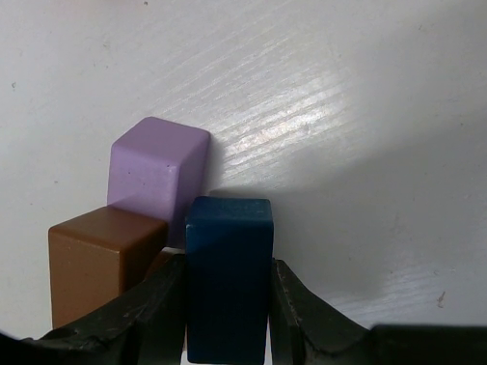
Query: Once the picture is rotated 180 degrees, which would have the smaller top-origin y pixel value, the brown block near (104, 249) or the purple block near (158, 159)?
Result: The brown block.
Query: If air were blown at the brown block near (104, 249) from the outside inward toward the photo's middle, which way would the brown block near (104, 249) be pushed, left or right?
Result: Right.
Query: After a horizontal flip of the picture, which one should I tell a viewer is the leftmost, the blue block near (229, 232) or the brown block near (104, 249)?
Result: The blue block.
